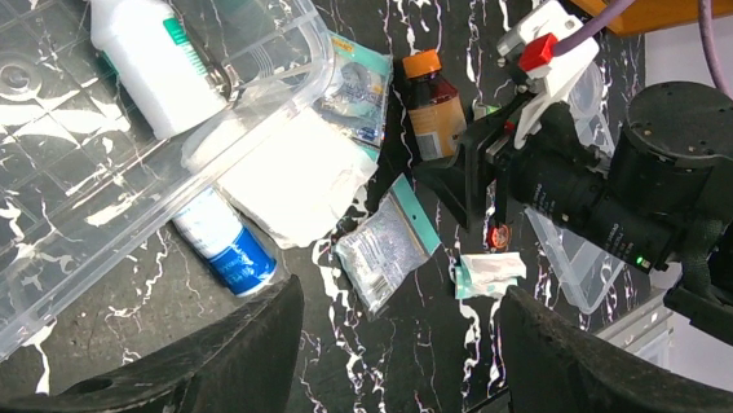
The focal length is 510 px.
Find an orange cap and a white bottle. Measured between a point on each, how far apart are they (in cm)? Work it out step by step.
Orange cap: pixel (423, 64), depth ≈ 39.8 cm
White bottle: pixel (138, 34), depth ≈ 26.6 cm
Difference in the image plane ≈ 15.8 cm
Depth difference = 39.8 - 26.6 = 13.2 cm
Straight-line distance = √(difference in the image plane² + depth difference²) = √(15.8² + 13.2²) = 20.6 cm
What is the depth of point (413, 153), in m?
0.445
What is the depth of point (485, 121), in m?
0.342
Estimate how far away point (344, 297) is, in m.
0.413
